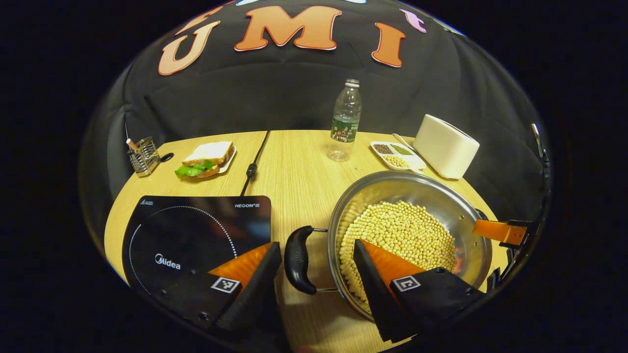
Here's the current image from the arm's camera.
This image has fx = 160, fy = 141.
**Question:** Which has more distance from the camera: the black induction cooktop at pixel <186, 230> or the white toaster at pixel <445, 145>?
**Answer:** white toaster

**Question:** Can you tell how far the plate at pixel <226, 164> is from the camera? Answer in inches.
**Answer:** 12.9

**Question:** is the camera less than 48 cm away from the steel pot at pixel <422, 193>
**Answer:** Yep.

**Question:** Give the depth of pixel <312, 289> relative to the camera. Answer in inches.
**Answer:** 3.9

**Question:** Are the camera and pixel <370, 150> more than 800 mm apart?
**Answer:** Nope.

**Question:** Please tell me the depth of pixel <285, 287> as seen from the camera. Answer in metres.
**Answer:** 0.151

